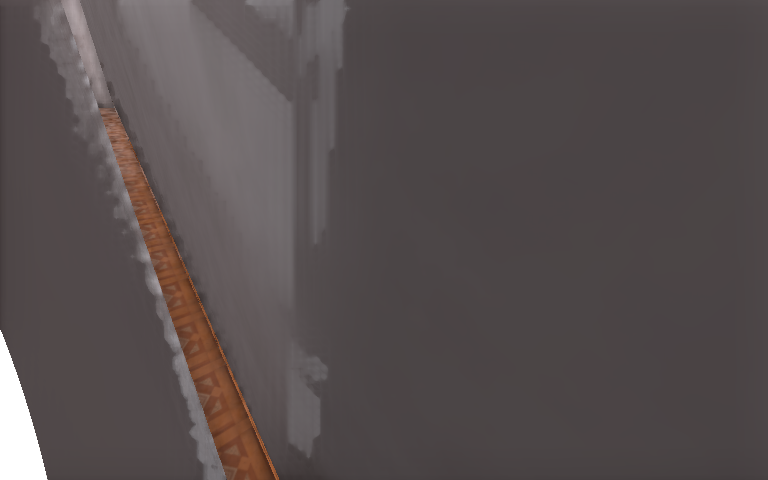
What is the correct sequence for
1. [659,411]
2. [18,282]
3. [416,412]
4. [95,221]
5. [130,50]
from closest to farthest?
[18,282], [95,221], [659,411], [416,412], [130,50]

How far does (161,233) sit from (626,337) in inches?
70.56

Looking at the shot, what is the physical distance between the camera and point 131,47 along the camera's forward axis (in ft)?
2.268

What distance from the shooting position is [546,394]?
10.6 cm

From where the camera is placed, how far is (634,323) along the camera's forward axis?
0.263ft

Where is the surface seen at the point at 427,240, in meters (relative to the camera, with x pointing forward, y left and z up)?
(0.131, -0.020, 0.000)

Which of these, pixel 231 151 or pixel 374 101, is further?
pixel 231 151

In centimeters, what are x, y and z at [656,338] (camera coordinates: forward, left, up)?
(7.7, -7.3, -2.6)

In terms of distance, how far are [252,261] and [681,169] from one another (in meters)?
0.388

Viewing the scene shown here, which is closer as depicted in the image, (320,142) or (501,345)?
(501,345)

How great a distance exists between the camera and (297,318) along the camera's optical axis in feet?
0.972

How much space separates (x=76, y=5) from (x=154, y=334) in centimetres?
335.0

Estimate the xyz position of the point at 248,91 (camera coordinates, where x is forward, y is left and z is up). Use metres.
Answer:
(0.238, 0.111, 0.122)

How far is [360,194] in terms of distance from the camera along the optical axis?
6.28 inches

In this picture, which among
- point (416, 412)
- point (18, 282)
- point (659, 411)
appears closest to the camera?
point (18, 282)

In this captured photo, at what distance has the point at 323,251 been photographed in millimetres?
212

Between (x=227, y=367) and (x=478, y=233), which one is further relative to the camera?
(x=227, y=367)

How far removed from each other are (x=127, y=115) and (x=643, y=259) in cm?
202.8

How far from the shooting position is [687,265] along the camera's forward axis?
69 mm

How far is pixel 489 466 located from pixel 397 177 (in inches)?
5.70

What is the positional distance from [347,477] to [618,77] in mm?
392

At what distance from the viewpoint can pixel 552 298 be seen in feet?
0.312

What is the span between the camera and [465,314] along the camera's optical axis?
0.125 metres
